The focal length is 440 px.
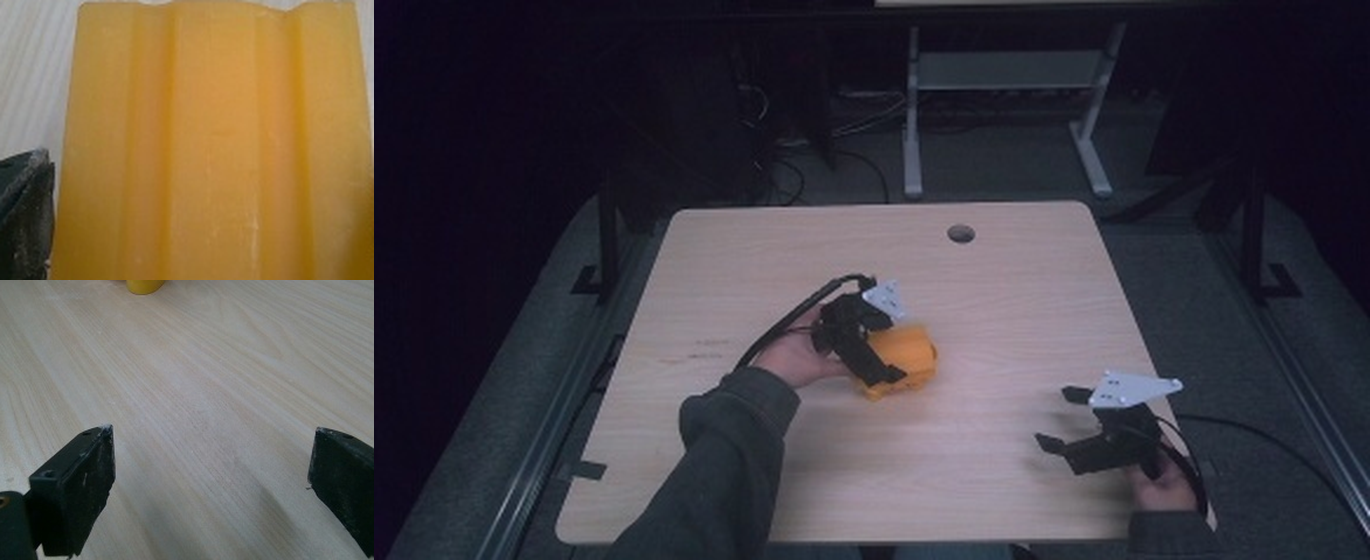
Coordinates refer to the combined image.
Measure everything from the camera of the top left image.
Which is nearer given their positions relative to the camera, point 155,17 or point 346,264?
point 346,264

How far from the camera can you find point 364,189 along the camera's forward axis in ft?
0.279

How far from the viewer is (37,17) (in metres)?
0.215

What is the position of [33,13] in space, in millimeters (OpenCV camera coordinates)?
(-75, -62, 215)

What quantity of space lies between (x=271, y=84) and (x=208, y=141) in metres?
0.021

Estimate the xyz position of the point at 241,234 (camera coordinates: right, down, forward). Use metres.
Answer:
(0.011, 0.020, 0.094)

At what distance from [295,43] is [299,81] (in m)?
0.010

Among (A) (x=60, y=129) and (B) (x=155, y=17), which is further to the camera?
(A) (x=60, y=129)

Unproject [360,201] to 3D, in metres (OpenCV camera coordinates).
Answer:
(0.035, 0.012, 0.088)

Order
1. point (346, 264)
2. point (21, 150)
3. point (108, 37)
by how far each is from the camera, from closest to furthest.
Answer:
point (346, 264) → point (108, 37) → point (21, 150)

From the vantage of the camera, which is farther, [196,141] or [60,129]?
[60,129]

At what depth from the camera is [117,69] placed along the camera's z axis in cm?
10.7

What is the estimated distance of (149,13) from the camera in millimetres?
112

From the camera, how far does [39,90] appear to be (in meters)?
0.202

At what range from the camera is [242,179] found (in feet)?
0.321

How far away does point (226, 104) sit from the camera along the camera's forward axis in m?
0.103

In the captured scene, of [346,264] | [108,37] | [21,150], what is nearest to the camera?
[346,264]

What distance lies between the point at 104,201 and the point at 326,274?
0.050 metres

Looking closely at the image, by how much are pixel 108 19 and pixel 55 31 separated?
4.39 inches

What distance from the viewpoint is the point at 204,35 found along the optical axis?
0.108 metres

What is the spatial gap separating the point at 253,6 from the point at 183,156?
0.043m

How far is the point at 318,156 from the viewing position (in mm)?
99

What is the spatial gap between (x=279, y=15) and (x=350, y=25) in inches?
0.68
